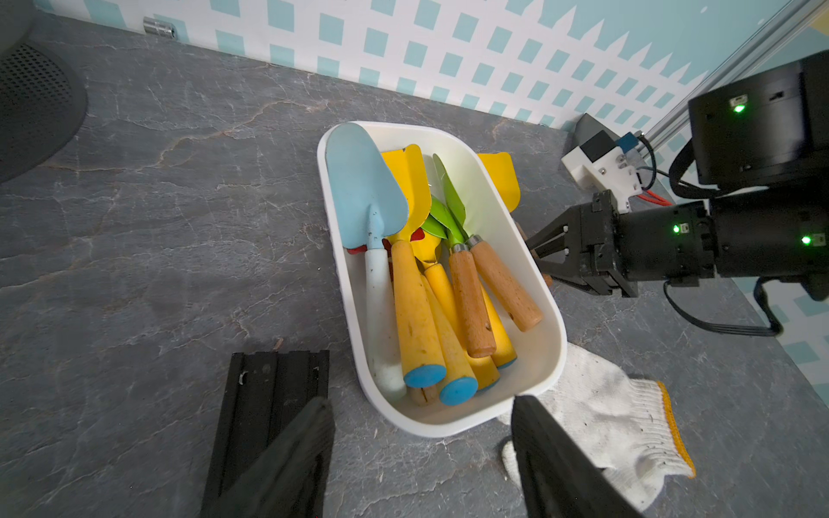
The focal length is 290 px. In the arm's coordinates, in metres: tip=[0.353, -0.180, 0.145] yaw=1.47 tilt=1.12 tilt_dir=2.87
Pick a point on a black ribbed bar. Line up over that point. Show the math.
Black ribbed bar: at (268, 404)
Spot straight below the gripper: (354, 445)
Offset right in the picture ≈ -0.057 m
Offset up in the picture ≈ 0.017 m
Picture right, in the arm's axes = (cos(yaw), sin(yaw)) = (cos(1.47), sin(1.47)) = (0.101, 0.995)
Picture up, in the arm's axes = (-sin(yaw), cos(yaw)) = (-0.995, 0.101)
Move = offset right * picture right + offset up * picture up = -0.057 * (0.101, 0.995) + 0.017 * (-0.995, 0.101) = (-0.023, -0.055) m
Goal = tip + move = (0.353, -0.180) + (-0.023, -0.055) = (0.330, -0.235) m
Distance to move = sqrt((-0.023)^2 + (-0.055)^2) = 0.060 m
Lined up before the move (within 0.02 m)? 0.060 >= 0.02, so no
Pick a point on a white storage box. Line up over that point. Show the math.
White storage box: at (352, 313)
Spot straight below the gripper: (354, 445)
Offset right in the picture ≈ -0.019 m
Offset up in the picture ≈ 0.059 m
Picture right, in the arm's axes = (cos(yaw), sin(yaw)) = (cos(1.47), sin(1.47)) = (0.101, 0.995)
Picture up, in the arm's axes = (-sin(yaw), cos(yaw)) = (-0.995, 0.101)
Move = offset right * picture right + offset up * picture up = -0.019 * (0.101, 0.995) + 0.059 * (-0.995, 0.101) = (-0.061, -0.013) m
Goal = tip + move = (0.353, -0.180) + (-0.061, -0.013) = (0.292, -0.193) m
Distance to move = sqrt((-0.061)^2 + (-0.013)^2) = 0.062 m
Lined up before the move (within 0.02 m)? 0.062 >= 0.02, so no
